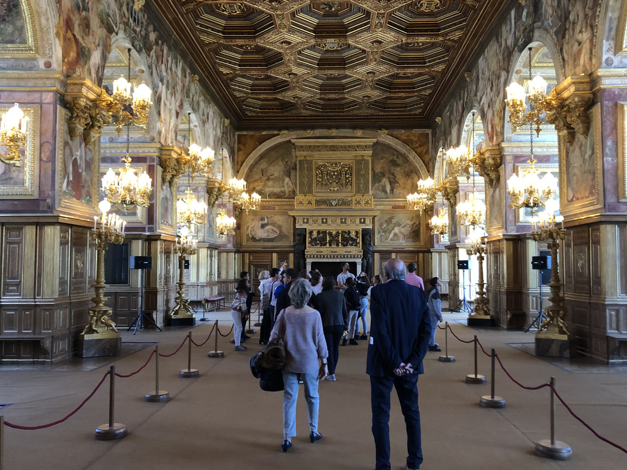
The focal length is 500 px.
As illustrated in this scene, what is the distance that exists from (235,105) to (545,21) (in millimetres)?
16131

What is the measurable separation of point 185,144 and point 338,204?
10599 millimetres

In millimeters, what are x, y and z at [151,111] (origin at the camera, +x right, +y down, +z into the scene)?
(-4659, -3539, 14670)

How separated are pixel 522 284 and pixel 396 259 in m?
11.3

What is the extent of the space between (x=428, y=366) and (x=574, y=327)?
10.7 ft

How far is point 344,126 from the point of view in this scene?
27.7 meters

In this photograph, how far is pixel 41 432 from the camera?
5403mm

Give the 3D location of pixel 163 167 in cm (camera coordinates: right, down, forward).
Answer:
(-451, -202, 1532)

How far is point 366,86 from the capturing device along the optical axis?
2243cm

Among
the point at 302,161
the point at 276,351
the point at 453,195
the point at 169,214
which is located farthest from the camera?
the point at 302,161

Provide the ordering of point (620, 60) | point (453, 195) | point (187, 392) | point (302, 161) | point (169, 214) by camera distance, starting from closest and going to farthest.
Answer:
point (187, 392) → point (620, 60) → point (169, 214) → point (453, 195) → point (302, 161)

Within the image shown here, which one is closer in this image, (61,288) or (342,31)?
(61,288)

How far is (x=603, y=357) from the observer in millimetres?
8753

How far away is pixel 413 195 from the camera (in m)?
23.4

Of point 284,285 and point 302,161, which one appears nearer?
point 284,285

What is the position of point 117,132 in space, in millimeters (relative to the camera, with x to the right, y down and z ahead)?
(-5617, -2944, 14672)

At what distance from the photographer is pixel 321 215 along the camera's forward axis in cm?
2742

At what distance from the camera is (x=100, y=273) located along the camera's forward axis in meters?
10.3

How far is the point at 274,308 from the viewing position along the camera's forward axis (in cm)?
1027

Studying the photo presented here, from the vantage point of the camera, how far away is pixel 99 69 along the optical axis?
10946 mm

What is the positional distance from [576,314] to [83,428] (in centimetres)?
886

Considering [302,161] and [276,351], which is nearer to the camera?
[276,351]

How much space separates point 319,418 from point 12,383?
492cm
